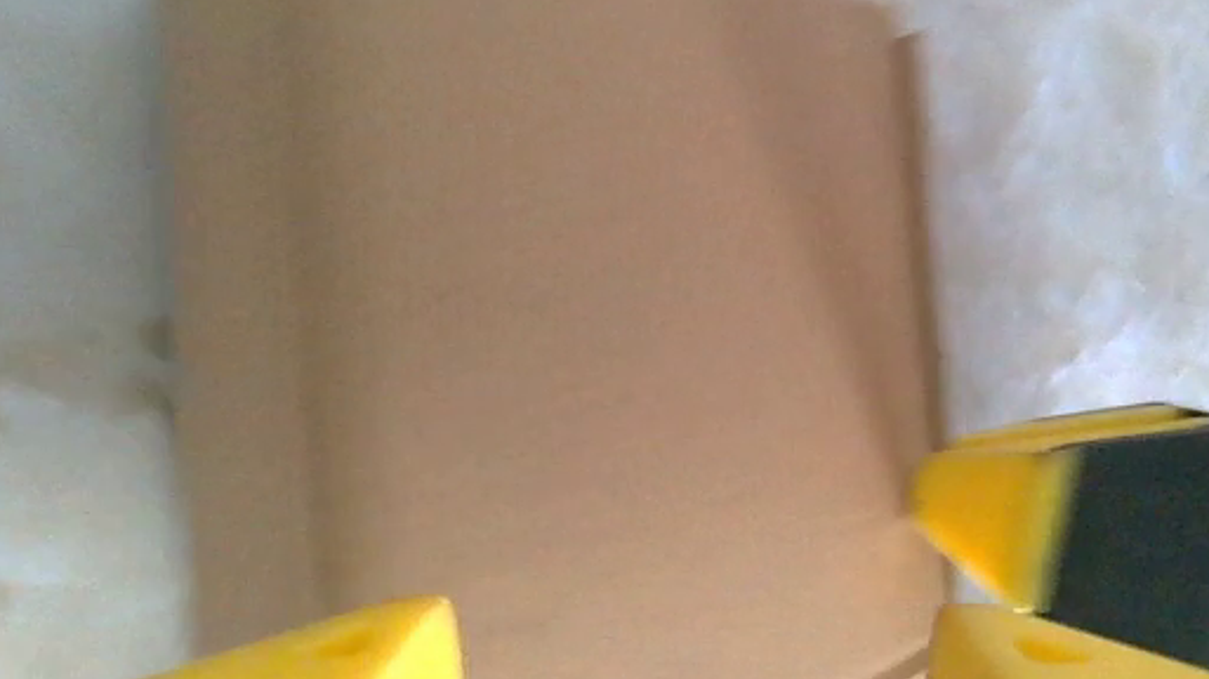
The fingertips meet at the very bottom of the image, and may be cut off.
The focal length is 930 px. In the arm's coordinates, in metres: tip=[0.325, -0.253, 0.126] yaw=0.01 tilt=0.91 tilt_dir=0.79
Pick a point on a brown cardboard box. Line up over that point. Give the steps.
Brown cardboard box: at (557, 347)
Spot straight below the gripper: (455, 587)
Offset right in the picture ≈ 0.016 m
Offset up in the picture ≈ 0.035 m
Picture right, in the arm's axes = (cos(yaw), sin(yaw)) = (cos(0.01), sin(0.01)) = (1.000, 0.010)
Picture up, in the arm's axes = (-sin(yaw), cos(yaw)) = (-0.010, 1.000)
Move = offset right · picture right + offset up · picture up = 0.016 · (1.000, 0.010) + 0.035 · (-0.010, 1.000) = (0.016, 0.035) m
New position = tip + move = (0.325, -0.253) + (0.016, 0.035) = (0.341, -0.218) m
Length of the move = √(0.016² + 0.035²) = 0.038 m
Lined up before the move (within 0.02 m)? 0.038 ≥ 0.02, so no
